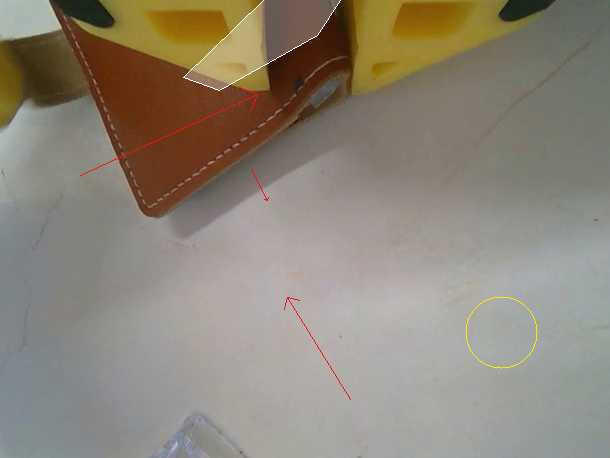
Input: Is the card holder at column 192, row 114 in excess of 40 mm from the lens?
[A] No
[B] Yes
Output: [B]
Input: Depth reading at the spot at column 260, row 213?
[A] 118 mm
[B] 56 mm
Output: [A]
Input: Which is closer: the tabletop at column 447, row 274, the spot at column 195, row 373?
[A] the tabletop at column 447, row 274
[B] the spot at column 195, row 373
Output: [A]
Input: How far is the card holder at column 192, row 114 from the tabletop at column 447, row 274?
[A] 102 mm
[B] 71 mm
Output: [B]
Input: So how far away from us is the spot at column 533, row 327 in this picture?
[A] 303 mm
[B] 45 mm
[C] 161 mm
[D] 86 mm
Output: [D]
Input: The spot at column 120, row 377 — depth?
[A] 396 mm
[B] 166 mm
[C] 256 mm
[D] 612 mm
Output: [B]
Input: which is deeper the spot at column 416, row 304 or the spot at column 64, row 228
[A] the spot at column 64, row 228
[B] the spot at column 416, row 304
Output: [A]
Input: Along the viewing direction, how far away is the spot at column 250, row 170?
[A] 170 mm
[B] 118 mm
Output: [B]
